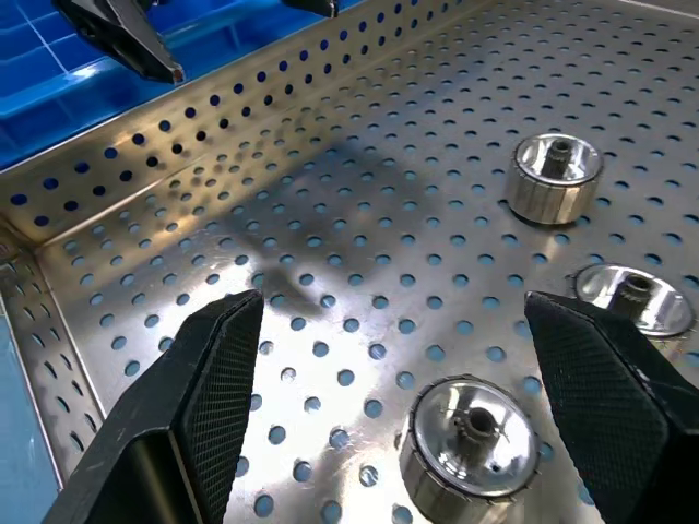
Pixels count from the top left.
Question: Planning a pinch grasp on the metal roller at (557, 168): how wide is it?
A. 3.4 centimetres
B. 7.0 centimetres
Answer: A. 3.4 centimetres

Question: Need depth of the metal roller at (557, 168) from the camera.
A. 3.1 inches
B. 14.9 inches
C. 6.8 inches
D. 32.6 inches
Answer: C. 6.8 inches

